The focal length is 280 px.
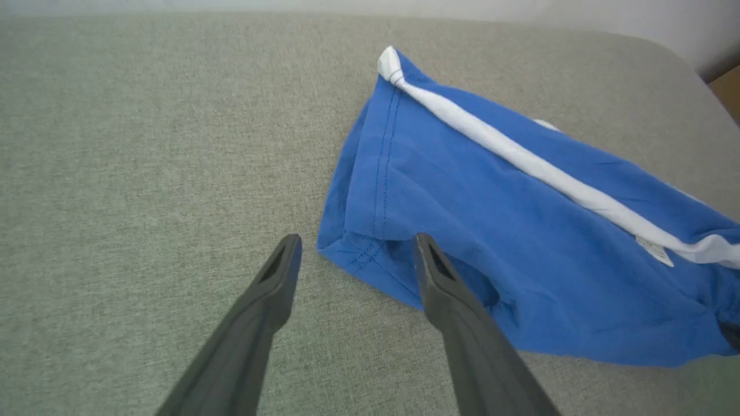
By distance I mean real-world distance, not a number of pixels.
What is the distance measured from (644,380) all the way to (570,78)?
0.898 feet

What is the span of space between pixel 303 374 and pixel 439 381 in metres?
0.069

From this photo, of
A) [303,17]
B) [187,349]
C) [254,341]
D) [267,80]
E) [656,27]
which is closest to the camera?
[254,341]

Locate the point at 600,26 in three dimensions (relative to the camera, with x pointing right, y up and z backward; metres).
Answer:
(0.430, 0.323, -0.495)

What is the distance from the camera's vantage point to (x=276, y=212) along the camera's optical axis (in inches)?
6.35

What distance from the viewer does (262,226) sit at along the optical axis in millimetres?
156

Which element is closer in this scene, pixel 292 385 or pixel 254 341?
pixel 254 341

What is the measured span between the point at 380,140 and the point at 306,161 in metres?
0.048

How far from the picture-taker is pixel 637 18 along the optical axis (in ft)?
1.605

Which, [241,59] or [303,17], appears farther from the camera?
[303,17]

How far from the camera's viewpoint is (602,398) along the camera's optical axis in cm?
16.4

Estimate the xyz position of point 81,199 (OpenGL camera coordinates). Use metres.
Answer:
(-0.151, 0.002, -0.145)

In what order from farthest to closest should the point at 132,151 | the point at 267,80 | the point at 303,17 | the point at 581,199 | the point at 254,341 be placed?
the point at 303,17, the point at 267,80, the point at 581,199, the point at 132,151, the point at 254,341

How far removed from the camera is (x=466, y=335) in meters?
0.066

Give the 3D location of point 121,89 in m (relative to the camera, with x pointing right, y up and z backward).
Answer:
(-0.161, 0.075, -0.181)

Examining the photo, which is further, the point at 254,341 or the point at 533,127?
the point at 533,127

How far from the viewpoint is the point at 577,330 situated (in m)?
0.154

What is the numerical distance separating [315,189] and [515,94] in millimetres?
206

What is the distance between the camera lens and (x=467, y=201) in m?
0.172

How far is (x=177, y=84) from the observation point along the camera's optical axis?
0.623 ft

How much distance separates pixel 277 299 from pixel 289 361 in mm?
76

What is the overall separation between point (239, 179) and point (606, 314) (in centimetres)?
22.9

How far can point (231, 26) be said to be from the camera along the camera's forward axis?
22.9cm
